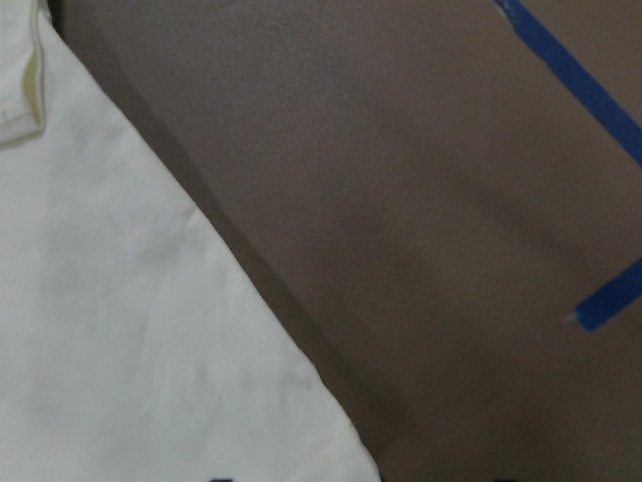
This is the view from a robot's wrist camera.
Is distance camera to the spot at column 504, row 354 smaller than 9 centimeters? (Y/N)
N
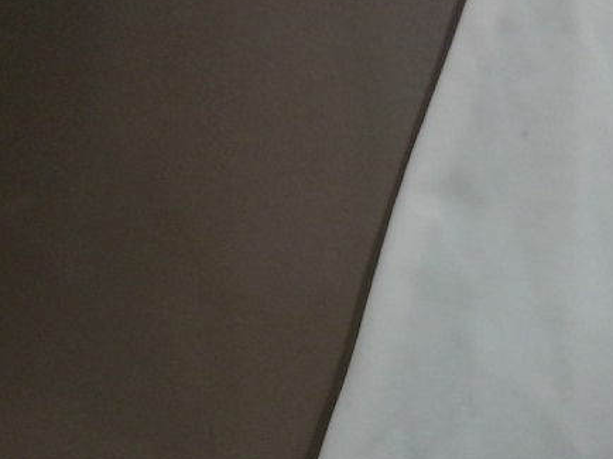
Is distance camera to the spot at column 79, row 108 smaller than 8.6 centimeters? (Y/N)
N
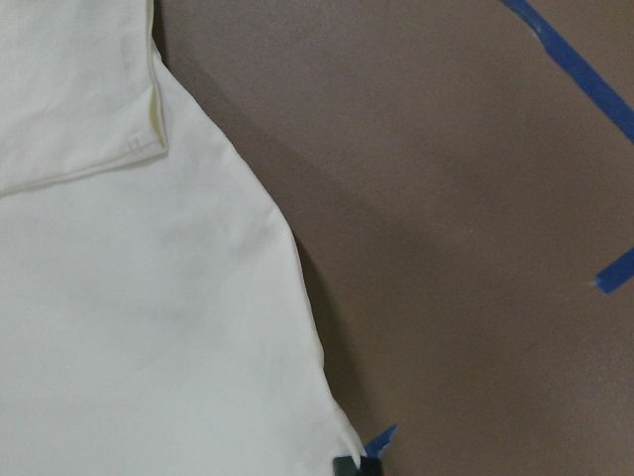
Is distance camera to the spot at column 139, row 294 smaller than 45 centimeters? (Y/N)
Y
